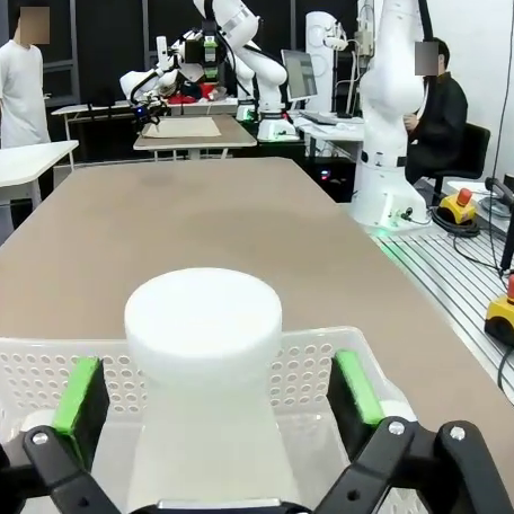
> What's the actual width across the white stopper at (x=202, y=325)?
4.8 centimeters.
> Depth to the white stopper at (x=202, y=325), please.
12.1 centimeters.
